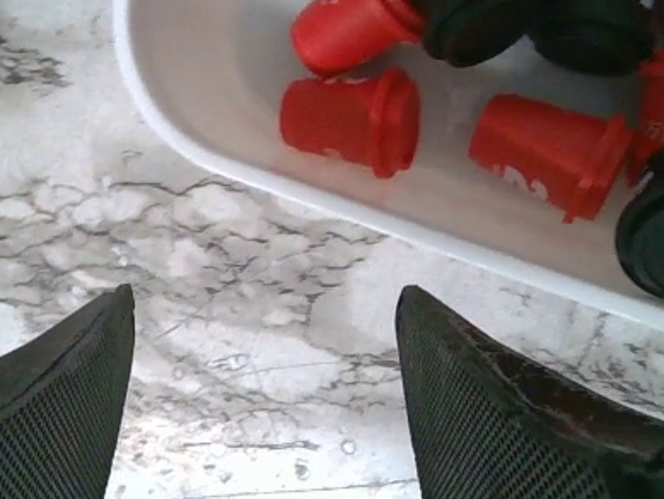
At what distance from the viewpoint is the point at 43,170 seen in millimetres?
276

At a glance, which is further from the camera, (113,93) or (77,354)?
(113,93)

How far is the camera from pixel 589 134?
0.669 feet

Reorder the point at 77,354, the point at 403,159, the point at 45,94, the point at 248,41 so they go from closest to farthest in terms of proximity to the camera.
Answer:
the point at 77,354
the point at 403,159
the point at 248,41
the point at 45,94

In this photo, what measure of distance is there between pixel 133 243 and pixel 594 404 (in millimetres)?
218

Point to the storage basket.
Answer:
(238, 137)

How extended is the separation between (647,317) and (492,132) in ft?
0.237

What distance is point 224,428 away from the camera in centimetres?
27.5

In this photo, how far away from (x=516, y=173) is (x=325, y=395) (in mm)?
112

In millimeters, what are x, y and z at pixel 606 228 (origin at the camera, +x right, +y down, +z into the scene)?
(91, -7, 231)

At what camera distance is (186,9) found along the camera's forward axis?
0.729 feet

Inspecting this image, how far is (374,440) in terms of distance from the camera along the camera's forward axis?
263 mm

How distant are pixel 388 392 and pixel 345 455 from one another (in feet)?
0.104

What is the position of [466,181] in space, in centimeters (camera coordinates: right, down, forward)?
(4.8, -2.4, 24.3)

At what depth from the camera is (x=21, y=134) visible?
10.86 inches

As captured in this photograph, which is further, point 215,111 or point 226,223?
point 226,223

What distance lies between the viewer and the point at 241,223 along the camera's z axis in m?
0.262

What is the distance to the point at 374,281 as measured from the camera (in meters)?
0.255
